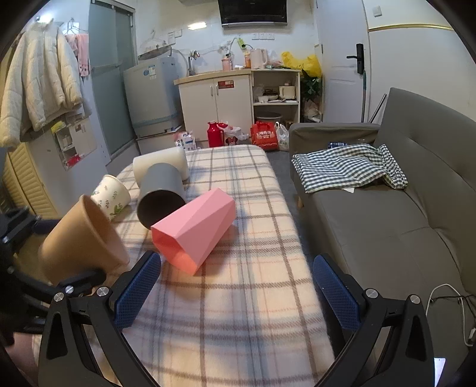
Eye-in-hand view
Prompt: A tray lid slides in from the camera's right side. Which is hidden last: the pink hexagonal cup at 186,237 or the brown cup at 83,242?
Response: the brown cup

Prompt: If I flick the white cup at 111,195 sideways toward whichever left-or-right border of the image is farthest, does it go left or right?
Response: right

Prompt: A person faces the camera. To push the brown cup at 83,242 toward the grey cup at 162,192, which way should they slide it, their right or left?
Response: left

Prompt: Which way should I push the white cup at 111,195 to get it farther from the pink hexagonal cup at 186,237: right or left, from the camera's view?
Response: left

